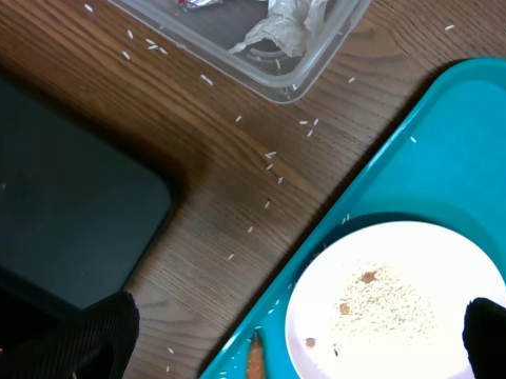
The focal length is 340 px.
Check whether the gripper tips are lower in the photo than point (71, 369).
no
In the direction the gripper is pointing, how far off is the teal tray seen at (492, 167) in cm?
18.7 centimeters
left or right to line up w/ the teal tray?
right
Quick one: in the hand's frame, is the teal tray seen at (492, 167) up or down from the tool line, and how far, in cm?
down 3.3 centimeters
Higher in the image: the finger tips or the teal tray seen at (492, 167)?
the teal tray seen at (492, 167)
